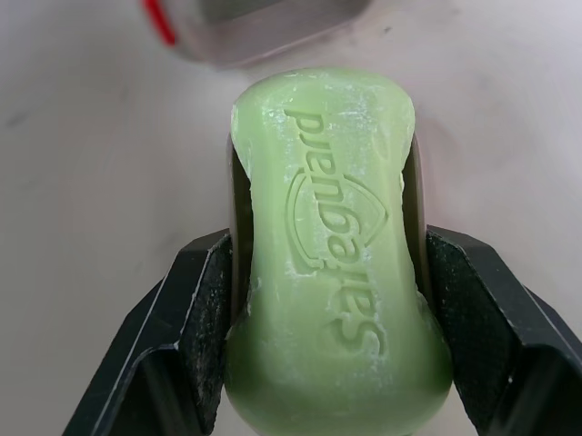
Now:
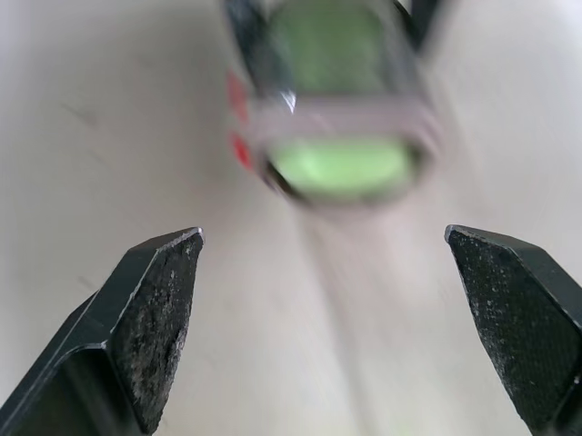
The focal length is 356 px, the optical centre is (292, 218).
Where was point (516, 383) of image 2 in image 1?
on the gripper
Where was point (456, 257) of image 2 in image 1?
on the gripper
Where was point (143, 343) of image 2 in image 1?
on the gripper
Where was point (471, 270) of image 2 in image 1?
on the gripper
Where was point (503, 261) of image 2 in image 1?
on the gripper
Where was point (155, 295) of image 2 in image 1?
on the gripper
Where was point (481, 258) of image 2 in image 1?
on the gripper
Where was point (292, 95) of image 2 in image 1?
moved
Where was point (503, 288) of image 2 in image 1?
on the gripper
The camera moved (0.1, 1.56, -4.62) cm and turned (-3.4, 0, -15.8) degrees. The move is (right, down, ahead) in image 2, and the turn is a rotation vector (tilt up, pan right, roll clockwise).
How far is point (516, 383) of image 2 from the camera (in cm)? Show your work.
In image 1: it moves with the camera, so can't triangulate
Depth by eye ≈ 7.3 cm
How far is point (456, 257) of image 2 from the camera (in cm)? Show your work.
In image 1: it moves with the camera, so can't triangulate
Depth by eye ≈ 9.8 cm
